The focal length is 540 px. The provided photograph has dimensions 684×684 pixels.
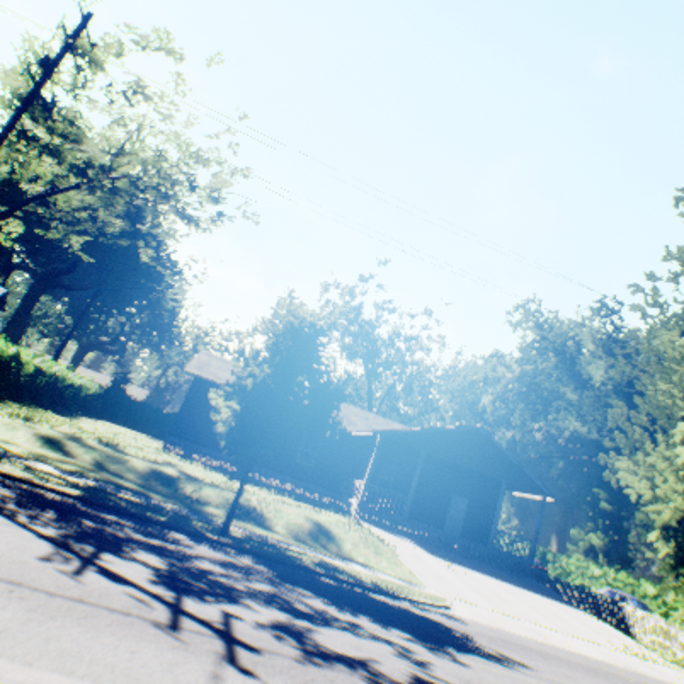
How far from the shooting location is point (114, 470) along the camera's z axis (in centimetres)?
1952

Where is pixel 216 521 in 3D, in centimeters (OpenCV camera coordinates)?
(-339, 493, 1640)

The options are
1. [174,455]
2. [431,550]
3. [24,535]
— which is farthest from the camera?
[174,455]

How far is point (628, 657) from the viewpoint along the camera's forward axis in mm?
17638

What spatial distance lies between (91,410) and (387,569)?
37071 millimetres

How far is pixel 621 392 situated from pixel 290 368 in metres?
66.8

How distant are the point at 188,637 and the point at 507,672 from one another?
6429 mm

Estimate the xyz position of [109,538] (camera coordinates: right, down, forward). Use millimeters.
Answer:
(-3940, 3319, 10310)

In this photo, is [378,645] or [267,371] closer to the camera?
[378,645]

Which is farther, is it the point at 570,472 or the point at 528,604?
the point at 570,472

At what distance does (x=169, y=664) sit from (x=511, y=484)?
91.0 ft

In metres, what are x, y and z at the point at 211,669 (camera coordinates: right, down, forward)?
(-1.25, 3.21, 5.99)

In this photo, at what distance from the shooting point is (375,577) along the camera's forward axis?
52.1ft

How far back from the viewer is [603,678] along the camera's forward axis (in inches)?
506

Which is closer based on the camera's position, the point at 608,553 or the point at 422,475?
the point at 422,475

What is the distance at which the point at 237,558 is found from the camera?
41.0 feet

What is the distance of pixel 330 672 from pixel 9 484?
8.51 meters

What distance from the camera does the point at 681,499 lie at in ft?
18.9

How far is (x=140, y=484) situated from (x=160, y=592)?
38.1 feet

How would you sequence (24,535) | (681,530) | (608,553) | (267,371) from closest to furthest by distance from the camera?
(681,530)
(24,535)
(267,371)
(608,553)

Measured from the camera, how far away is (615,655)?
16.8m

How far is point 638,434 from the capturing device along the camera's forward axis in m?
6.44

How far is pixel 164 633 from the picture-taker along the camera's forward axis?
655cm
